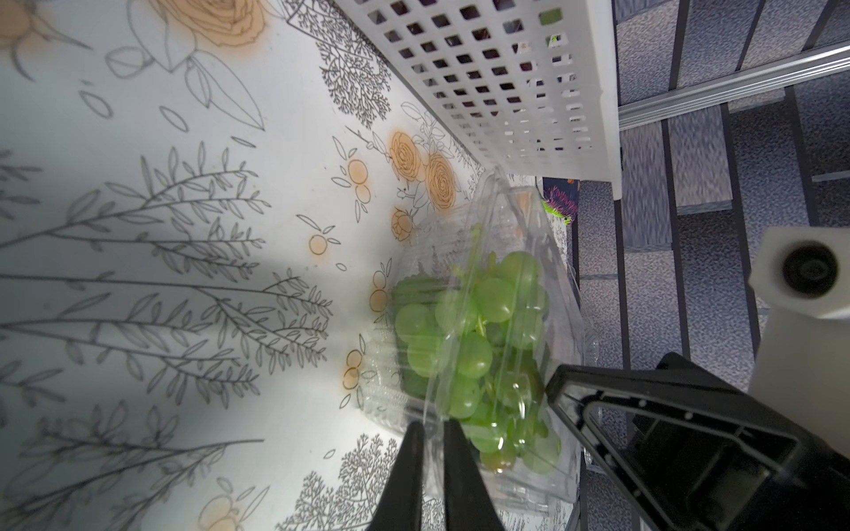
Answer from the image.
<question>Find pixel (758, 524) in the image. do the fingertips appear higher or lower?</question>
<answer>higher</answer>
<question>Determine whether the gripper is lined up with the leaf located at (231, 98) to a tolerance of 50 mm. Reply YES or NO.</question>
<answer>NO</answer>
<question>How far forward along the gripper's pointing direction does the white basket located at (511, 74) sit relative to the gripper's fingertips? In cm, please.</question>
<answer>roughly 10.1 cm</answer>
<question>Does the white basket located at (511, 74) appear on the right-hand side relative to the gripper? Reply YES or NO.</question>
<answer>YES</answer>
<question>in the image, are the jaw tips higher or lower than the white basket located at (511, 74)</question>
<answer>lower</answer>
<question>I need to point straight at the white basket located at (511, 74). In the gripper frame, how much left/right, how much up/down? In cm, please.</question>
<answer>3.9 cm right; 9.9 cm up</answer>
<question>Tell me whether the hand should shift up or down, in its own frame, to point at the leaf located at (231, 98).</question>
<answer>up</answer>
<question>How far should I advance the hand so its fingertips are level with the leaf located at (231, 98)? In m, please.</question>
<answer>roughly 0.052 m</answer>
